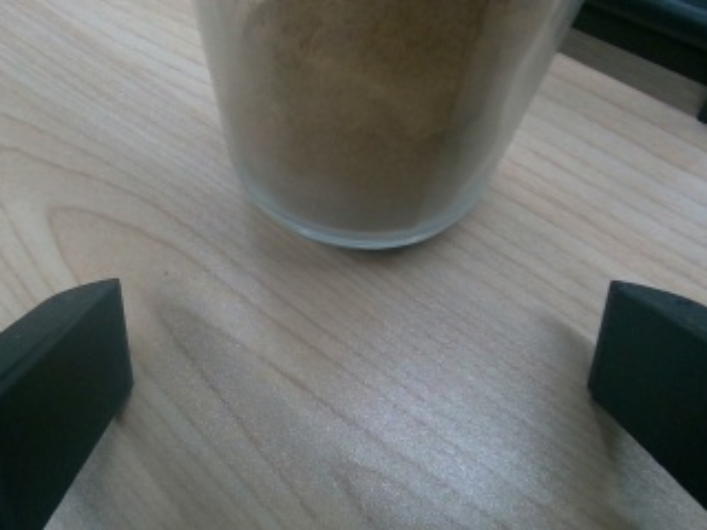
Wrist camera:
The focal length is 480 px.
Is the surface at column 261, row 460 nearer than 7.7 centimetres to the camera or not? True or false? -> True
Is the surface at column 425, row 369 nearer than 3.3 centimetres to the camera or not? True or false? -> False
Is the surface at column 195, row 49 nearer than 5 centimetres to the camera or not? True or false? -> False
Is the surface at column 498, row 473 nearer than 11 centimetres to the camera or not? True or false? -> True
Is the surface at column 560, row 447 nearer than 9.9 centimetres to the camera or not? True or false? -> True
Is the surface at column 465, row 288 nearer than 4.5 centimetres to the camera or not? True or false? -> False
